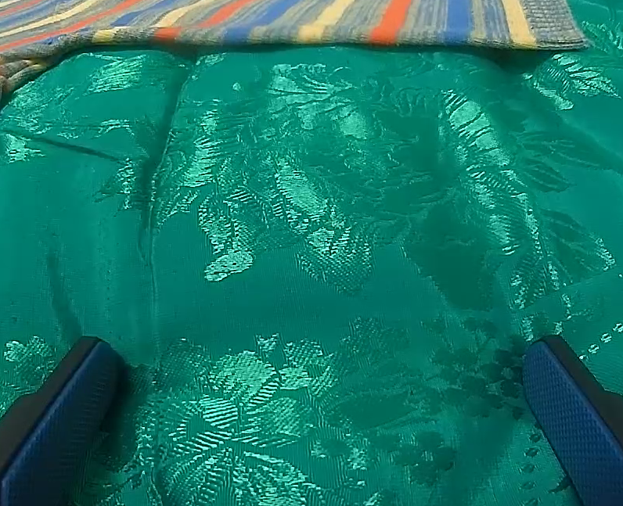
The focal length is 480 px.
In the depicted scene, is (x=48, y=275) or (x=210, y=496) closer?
(x=210, y=496)

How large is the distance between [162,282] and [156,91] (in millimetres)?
88

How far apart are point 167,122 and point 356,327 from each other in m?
0.10

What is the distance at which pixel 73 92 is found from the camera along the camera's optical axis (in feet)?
0.55

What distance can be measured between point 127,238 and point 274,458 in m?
0.07

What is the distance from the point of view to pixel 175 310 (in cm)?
10.1

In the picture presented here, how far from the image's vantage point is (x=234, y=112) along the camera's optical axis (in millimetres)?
148

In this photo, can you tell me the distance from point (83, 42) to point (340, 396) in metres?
0.20

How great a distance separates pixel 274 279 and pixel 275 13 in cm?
14.3

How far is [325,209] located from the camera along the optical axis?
0.386 feet

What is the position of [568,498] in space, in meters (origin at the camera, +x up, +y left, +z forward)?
(-0.046, -0.046, 0.070)

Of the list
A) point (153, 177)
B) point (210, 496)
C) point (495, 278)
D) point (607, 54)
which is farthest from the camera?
point (607, 54)

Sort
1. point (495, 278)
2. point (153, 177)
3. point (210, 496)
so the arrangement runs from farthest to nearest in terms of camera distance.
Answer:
1. point (153, 177)
2. point (495, 278)
3. point (210, 496)

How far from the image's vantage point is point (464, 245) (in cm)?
10.7

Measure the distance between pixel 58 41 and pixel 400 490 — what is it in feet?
0.73

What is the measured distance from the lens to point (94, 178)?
130mm

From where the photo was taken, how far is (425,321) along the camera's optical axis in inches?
3.75

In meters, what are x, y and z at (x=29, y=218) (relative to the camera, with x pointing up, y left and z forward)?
(0.008, 0.081, 0.121)

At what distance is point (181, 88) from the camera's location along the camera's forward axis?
160mm

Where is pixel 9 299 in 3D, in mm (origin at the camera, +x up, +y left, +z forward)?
(-13, 76, 104)

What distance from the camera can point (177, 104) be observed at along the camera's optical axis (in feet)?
0.50

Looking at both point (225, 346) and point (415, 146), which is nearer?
point (225, 346)
